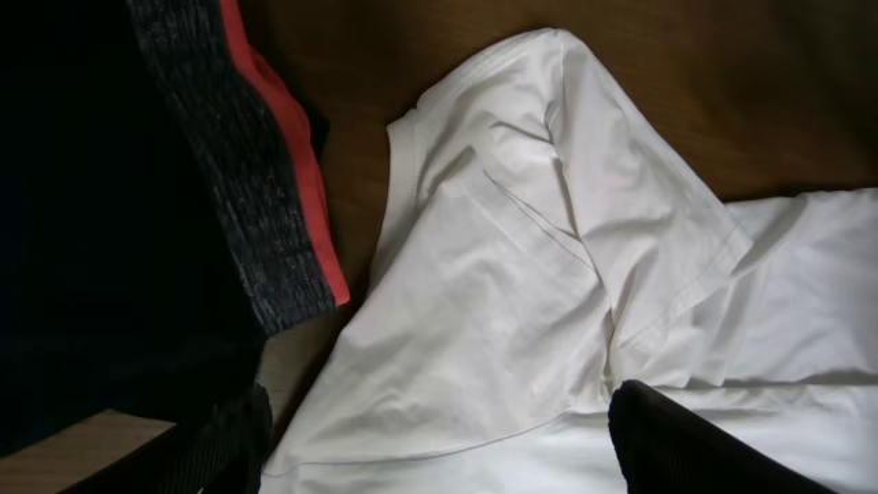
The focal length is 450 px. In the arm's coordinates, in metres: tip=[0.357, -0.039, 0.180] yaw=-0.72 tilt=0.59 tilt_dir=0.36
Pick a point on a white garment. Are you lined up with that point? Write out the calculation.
White garment: pixel (574, 276)
Going straight down, the gripper lands at: (352, 320)
Error right in the image ~ 0.158 m
Error up in the image ~ 0.026 m
Image right, in the arm's axes = (cos(yaw), sin(yaw)) = (cos(-0.72), sin(-0.72)) = (0.752, -0.659)
Image up, in the arm's axes = (-sin(yaw), cos(yaw)) = (0.659, 0.752)
Move = error right * image right + error up * image up = 0.158 * (0.752, -0.659) + 0.026 * (0.659, 0.752) = (0.136, -0.085) m
New position = tip + move = (0.357, -0.039) + (0.136, -0.085) = (0.493, -0.124) m
Length of the move = sqrt(0.136**2 + (-0.085)**2) = 0.160 m
Lined up (within 0.02 m)? 0.160 >= 0.02, so no
